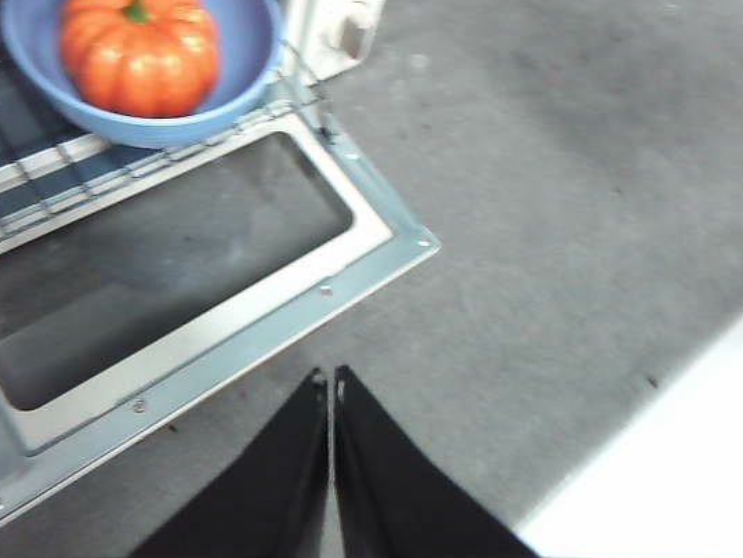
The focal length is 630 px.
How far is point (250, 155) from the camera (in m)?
0.459
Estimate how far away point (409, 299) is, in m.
0.431
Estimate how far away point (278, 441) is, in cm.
9.2
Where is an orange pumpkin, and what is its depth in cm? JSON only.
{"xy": [138, 35], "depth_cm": 30.8}
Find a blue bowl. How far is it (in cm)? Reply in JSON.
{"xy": [243, 7], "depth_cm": 36.3}
